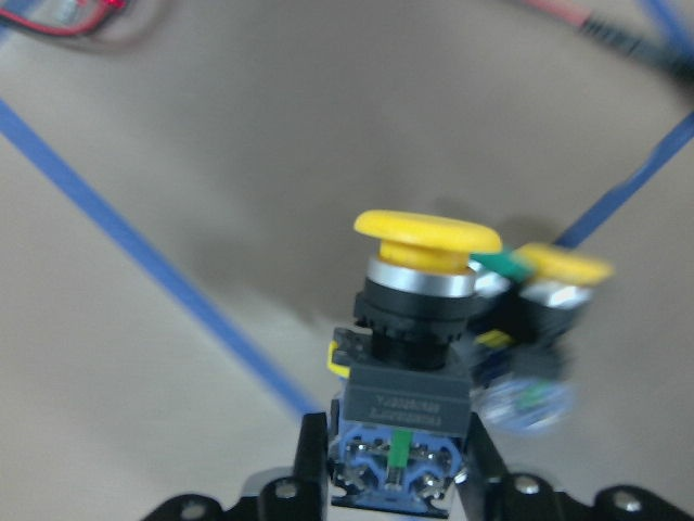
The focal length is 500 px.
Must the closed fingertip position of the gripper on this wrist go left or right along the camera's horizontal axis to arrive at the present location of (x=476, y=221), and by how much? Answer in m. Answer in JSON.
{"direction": "right", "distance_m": 0.048}

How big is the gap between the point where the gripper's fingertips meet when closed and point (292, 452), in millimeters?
103

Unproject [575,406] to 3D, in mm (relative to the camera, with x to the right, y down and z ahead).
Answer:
(117, 75, 261)

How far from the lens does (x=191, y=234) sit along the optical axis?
8.95 inches

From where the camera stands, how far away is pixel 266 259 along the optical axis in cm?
23.2

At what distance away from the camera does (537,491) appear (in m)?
0.106

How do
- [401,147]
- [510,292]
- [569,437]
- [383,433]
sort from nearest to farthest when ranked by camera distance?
1. [383,433]
2. [510,292]
3. [401,147]
4. [569,437]

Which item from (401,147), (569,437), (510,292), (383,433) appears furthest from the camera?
(569,437)

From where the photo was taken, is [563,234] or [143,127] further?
[563,234]

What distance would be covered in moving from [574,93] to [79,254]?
0.781ft

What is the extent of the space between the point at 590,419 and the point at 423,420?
0.181 meters

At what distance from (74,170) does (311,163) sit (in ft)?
0.337

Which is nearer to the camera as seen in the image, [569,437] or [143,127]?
[143,127]

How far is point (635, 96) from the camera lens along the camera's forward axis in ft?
0.784

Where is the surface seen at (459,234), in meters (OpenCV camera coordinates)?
(0.027, -0.007, 0.123)

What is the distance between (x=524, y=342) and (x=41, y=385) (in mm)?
217

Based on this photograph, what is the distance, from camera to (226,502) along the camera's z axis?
24.8cm

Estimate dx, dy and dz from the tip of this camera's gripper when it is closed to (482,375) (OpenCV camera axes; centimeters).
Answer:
(4.4, -0.9, 5.6)

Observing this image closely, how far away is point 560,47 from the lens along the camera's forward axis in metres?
0.232

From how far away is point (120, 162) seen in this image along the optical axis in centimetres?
21.9

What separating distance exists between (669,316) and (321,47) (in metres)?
0.219

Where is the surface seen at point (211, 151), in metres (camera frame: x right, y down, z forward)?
(-0.061, -0.049, 0.223)

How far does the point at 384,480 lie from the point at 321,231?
136mm

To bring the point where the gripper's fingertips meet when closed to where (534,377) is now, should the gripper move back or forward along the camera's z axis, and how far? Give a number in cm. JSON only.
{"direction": "forward", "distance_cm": 5.4}

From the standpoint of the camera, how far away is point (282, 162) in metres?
0.227

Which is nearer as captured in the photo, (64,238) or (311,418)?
(311,418)

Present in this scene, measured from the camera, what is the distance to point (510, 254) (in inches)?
8.36
